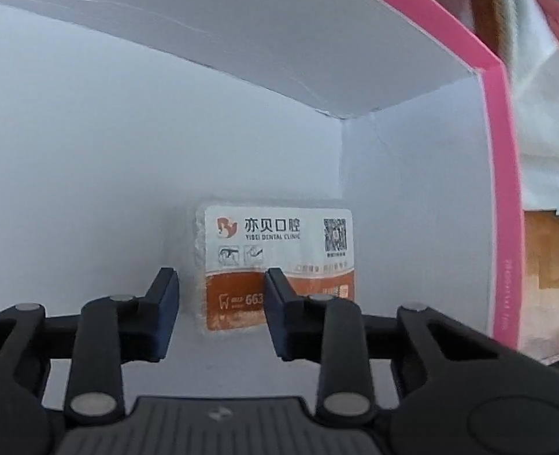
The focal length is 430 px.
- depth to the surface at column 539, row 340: 49.2 centimeters
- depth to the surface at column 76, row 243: 16.0 centimeters
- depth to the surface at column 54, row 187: 15.5 centimeters
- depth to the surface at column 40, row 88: 15.2 centimeters
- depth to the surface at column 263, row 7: 14.9 centimeters
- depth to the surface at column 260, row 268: 15.9 centimeters
